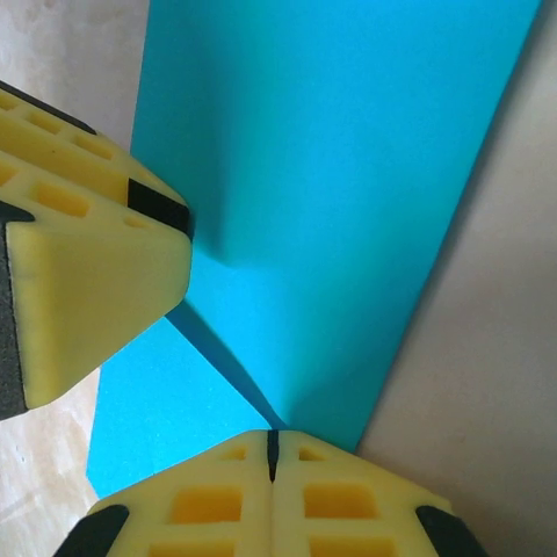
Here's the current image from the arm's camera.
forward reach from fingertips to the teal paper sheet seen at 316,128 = 2.0 cm.
